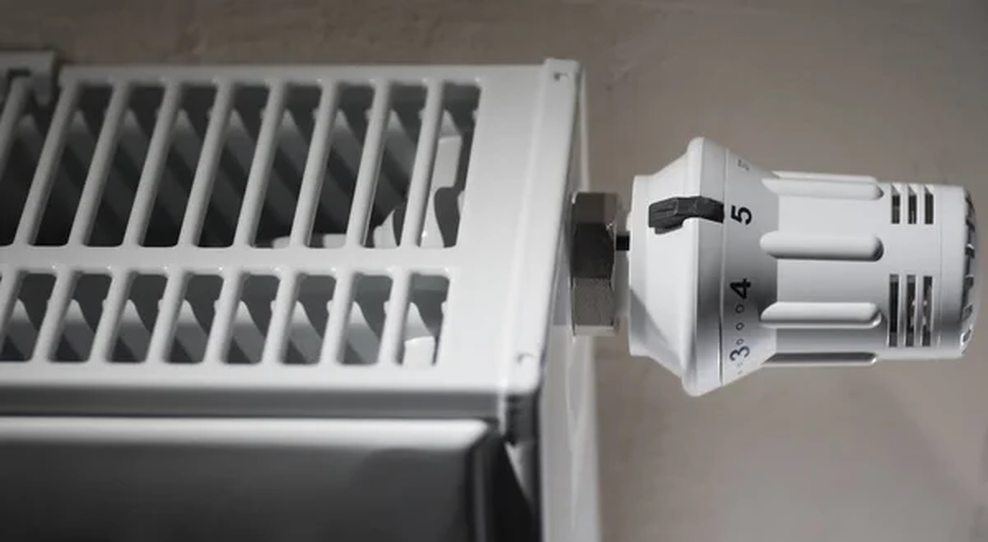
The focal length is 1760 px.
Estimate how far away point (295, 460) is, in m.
0.318
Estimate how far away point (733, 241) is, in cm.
34.6
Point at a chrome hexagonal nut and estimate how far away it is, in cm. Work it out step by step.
Pixel: (593, 262)
Edges: (593, 333), (595, 193)
Span in the image = sqrt((595 - 593)**2 + (333 - 193)**2) = 140 px
Real span ~ 2.9 cm
Distance = focal length * real span / span in the image = 1760 * 2.9 / 140 = 36.5 cm
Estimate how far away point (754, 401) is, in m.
0.468
